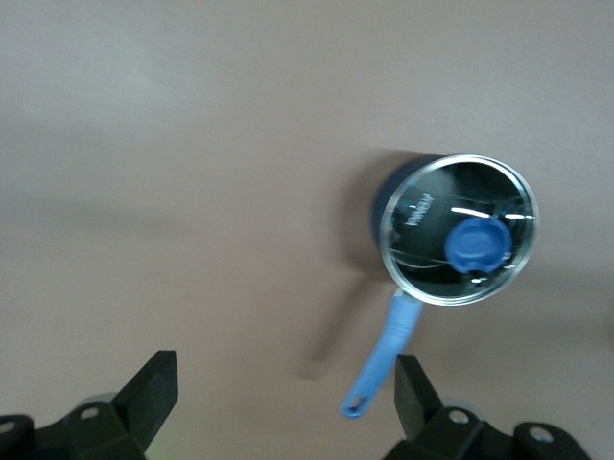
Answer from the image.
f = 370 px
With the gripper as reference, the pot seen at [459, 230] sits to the right.
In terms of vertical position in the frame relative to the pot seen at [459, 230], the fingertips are further down.
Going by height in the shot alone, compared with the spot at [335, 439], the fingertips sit higher.
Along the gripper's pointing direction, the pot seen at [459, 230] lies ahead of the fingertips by 19.5 centimeters.
